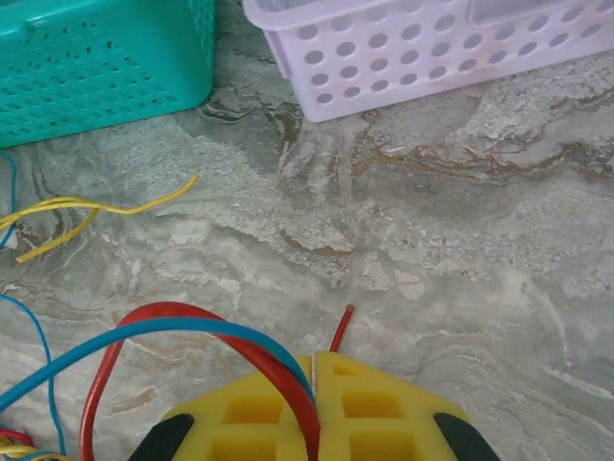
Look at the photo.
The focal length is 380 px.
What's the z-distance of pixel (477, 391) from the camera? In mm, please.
approximately 158 mm
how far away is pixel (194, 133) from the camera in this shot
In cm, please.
approximately 24.1 cm
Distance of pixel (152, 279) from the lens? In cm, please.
approximately 21.0 cm
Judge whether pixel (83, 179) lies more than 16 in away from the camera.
no
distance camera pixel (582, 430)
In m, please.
approximately 0.146 m
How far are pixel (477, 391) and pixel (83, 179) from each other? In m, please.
approximately 0.260 m
